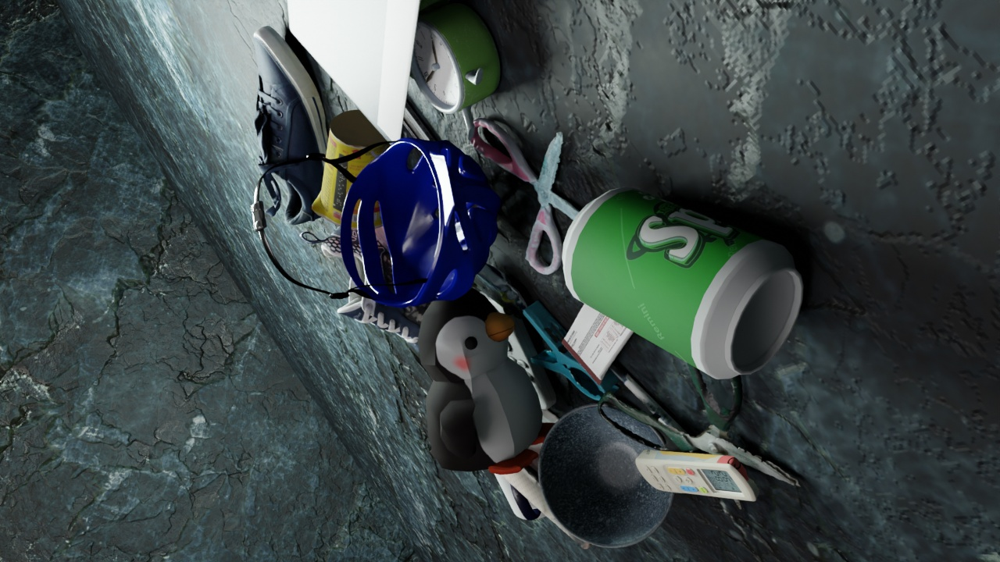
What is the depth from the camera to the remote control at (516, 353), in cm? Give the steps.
Opposite edges: (495, 299), (546, 411)
Actual size parallel to the image plane ≈ 14.2 cm
Size in the image = √((546 - 495)² + (411 - 299)²) = 123 px
Focal length ≈ 720 px
Distance = focal length × actual size / size in the image = 720 × 14.2 / 123 = 83.1 cm
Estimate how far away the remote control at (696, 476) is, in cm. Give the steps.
Opposite edges: (637, 468), (751, 481)
Actual size parallel to the image plane ≈ 9.7 cm
Size in the image = √((751 - 637)² + (481 - 468)²) = 115 px
Distance = focal length × actual size / size in the image = 720 × 9.7 / 115 = 60.7 cm
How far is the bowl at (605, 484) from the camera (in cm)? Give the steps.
Opposite edges: (605, 406), (605, 547)
Actual size parallel to the image plane ≈ 14.1 cm
Size in the image = 547 - 406 = 141 px
Distance = focal length × actual size / size in the image = 720 × 14.1 / 141 = 72.0 cm
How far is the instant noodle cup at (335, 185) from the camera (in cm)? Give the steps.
Opposite edges: (349, 110), (338, 224)
Actual size parallel to the image plane ≈ 13.3 cm
Size in the image = √((349 - 338)² + (224 - 110)²) = 115 px
Distance = focal length × actual size / size in the image = 720 × 13.3 / 115 = 83.3 cm
